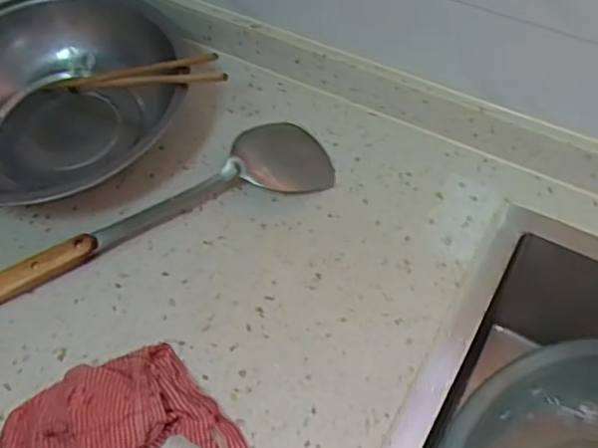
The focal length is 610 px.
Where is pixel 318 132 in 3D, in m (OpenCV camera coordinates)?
(0.021, -0.096, 0.641)

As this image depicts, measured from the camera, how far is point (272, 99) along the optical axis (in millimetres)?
672

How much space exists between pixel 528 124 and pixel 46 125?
49.3 centimetres

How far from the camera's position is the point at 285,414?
0.491 meters

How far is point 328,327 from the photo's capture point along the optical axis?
52.8cm

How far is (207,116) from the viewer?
2.133 ft

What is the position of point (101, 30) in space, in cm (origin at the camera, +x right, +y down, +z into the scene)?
(-21.3, -20.9, 65.5)

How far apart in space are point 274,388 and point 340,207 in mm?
185

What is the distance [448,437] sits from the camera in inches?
21.60

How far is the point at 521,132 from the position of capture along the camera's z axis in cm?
57.7

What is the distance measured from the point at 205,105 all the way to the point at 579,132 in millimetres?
374

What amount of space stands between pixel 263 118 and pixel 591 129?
12.74 inches

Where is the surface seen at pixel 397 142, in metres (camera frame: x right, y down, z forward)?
(0.102, -0.084, 0.629)

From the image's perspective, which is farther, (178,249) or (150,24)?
(150,24)

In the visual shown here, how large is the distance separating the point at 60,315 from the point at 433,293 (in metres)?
0.333

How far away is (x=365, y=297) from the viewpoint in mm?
540

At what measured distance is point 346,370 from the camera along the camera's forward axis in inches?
20.03

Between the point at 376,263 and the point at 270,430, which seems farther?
the point at 376,263

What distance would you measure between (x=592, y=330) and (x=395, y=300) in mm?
328

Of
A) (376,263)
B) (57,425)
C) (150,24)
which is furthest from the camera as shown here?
(150,24)

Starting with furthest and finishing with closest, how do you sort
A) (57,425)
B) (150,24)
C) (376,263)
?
1. (150,24)
2. (376,263)
3. (57,425)

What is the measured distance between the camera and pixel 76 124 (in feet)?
2.136

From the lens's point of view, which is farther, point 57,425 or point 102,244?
point 102,244
